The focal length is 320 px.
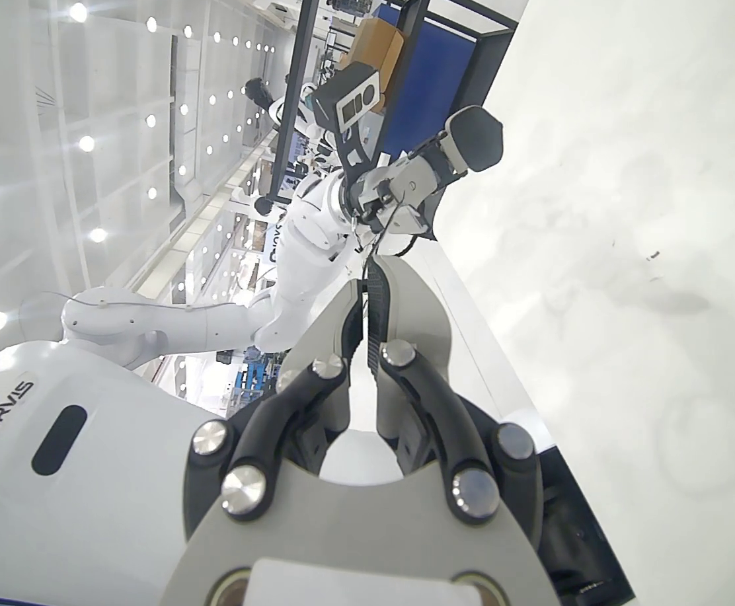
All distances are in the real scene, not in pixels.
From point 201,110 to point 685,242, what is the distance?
22.682 ft

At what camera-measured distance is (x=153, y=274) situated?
4.916 m

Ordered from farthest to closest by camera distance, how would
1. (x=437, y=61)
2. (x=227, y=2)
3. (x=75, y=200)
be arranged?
1. (x=227, y=2)
2. (x=75, y=200)
3. (x=437, y=61)

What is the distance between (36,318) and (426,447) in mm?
4798

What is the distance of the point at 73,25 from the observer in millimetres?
2642

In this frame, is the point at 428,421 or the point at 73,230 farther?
the point at 73,230

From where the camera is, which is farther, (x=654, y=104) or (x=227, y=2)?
(x=227, y=2)

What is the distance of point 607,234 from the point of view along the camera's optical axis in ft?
1.072

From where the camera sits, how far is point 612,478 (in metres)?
0.292

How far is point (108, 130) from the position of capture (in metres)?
3.553

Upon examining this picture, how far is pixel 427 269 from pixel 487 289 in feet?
5.411

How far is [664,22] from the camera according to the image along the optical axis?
0.278 meters

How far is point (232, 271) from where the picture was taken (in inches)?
226.88

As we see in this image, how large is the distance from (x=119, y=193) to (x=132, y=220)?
475 mm

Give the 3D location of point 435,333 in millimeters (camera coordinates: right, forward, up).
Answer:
(21, 93, -8)

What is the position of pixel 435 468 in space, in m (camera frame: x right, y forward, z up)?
(0.014, 0.066, -0.033)

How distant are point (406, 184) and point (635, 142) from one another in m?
0.241

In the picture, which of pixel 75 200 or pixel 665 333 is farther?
pixel 75 200

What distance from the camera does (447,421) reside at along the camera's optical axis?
0.072m

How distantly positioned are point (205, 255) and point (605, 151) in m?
6.140

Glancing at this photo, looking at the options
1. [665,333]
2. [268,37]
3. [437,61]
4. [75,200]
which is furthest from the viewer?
[268,37]

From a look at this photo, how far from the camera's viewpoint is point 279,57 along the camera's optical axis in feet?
19.089

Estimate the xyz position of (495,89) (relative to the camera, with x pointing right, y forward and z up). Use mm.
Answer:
(246, 555, 399)
